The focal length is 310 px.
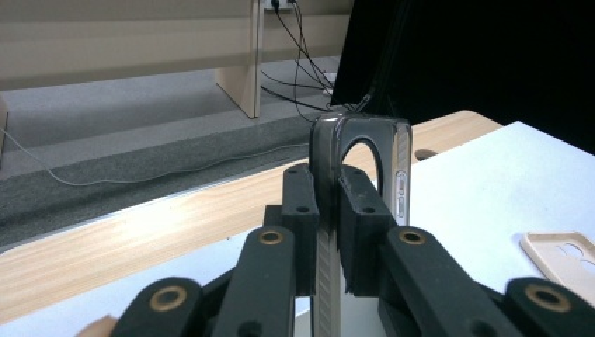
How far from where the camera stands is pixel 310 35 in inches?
63.92

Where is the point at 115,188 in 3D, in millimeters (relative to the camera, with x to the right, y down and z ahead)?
(-742, 82, 1237)

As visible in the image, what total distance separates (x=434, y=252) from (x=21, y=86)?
1568 mm

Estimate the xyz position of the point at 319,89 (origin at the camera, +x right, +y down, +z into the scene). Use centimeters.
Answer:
(15.7, -57.1, 218.8)

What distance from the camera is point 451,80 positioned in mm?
1202

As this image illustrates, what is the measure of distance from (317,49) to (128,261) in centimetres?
162.5

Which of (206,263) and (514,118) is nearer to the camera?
(206,263)

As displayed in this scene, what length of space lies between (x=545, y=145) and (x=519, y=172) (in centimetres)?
12.6

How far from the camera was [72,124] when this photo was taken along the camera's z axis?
1.557m

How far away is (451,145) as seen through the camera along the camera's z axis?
1.716 ft

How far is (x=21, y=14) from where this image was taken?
3.410 feet

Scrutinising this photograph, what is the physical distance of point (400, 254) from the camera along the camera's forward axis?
2.57 inches

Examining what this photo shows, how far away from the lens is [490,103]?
109.1 cm

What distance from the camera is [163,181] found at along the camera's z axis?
1299mm

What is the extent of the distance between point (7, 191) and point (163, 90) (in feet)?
3.320

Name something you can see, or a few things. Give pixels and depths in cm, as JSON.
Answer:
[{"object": "beige phone case", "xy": [566, 256], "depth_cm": 32.7}]

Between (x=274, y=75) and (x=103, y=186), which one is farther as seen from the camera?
(x=274, y=75)
